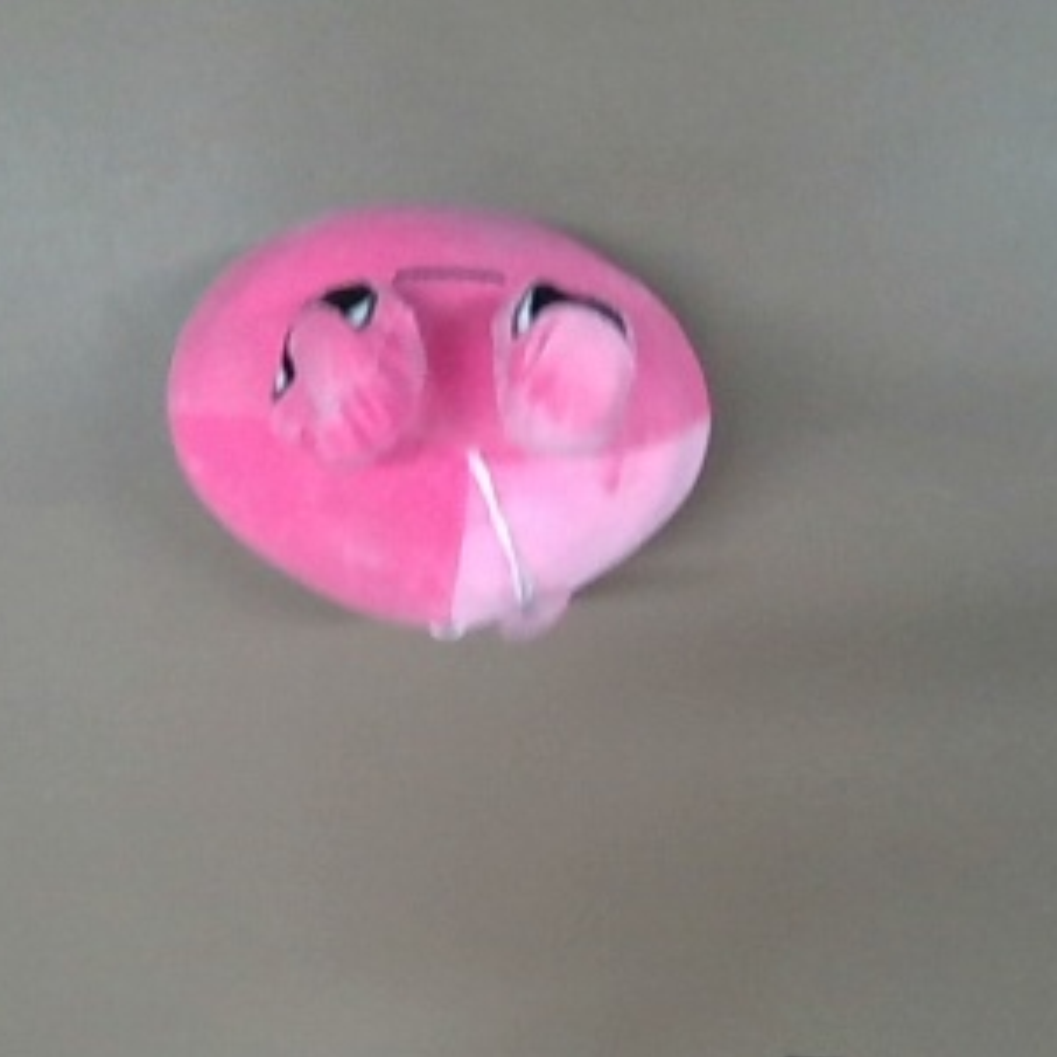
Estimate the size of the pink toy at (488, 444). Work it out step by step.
Physical span ≈ 16.6 cm
Edges: (229, 271), (639, 545)
Span in pixels = sqrt((639 - 229)^2 + (545 - 271)^2) = 493 px
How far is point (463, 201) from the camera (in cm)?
53.9
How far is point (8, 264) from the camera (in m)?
0.549
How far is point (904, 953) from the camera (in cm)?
60.8
